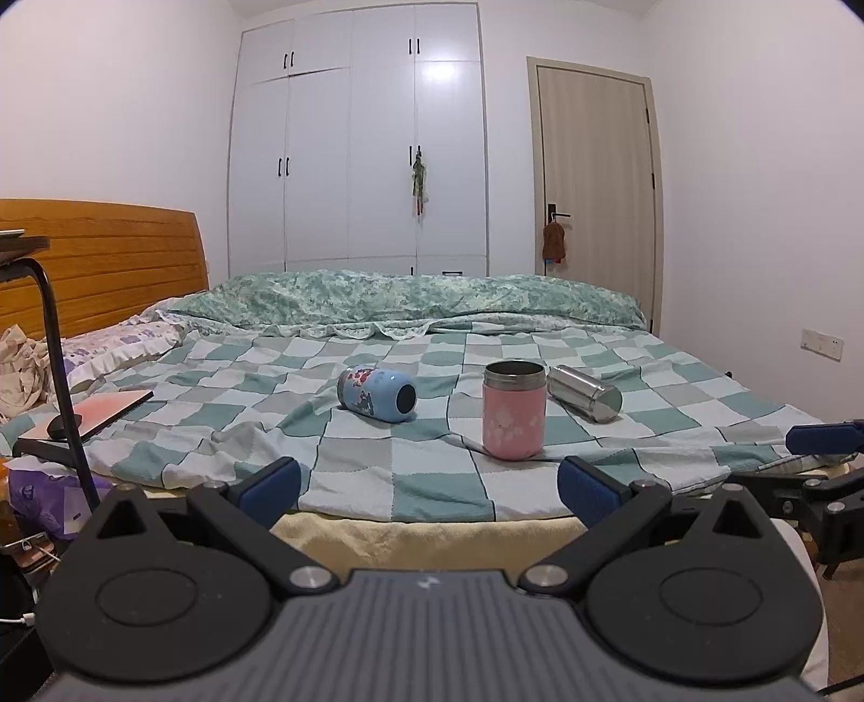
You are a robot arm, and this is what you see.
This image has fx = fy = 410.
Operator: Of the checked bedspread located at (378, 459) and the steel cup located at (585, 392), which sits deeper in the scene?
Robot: The steel cup.
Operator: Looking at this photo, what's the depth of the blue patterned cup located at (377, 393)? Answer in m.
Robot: 0.603 m.
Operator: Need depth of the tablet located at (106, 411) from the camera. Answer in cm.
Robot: 59.3 cm.
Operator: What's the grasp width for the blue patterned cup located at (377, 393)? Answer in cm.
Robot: 7.9 cm.
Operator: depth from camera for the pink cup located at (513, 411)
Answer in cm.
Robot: 47.3 cm.
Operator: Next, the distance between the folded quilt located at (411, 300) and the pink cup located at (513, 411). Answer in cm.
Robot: 93.1 cm.
